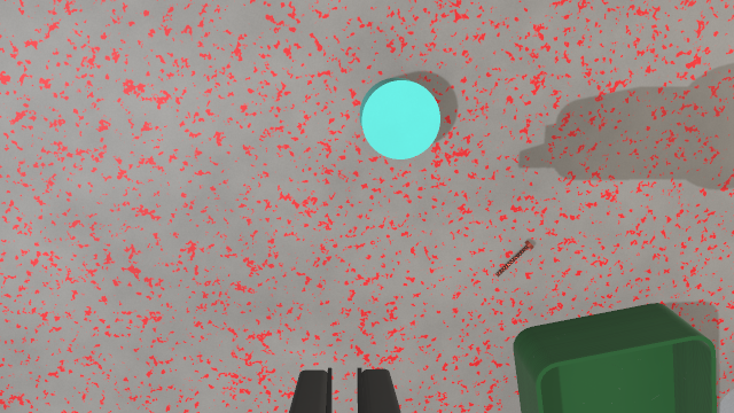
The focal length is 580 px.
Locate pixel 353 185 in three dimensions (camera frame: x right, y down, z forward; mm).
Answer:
(-7, -12, 317)

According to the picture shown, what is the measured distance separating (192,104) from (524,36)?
0.581 ft

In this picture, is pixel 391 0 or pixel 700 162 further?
pixel 700 162

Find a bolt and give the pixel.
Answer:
[515, 257]

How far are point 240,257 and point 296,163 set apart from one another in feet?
0.206

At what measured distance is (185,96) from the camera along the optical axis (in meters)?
0.299

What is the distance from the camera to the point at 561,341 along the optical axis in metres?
0.326

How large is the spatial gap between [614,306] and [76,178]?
12.41 inches

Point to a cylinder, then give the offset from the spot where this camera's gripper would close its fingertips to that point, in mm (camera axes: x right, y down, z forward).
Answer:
(399, 118), offset (21, -85, 146)

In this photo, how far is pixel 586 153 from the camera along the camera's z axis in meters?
0.320

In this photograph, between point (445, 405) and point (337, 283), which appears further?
point (445, 405)

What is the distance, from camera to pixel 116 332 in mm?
332

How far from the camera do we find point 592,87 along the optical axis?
0.310 m

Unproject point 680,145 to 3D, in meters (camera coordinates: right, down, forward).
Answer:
(0.175, -0.034, 0.322)

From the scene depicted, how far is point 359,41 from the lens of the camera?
11.68 inches

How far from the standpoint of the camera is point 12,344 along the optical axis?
1.083 ft

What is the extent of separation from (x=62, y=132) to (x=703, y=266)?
0.369 meters

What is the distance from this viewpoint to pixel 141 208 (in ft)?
1.027

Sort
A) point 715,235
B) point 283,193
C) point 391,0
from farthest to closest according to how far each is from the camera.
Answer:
1. point 715,235
2. point 283,193
3. point 391,0
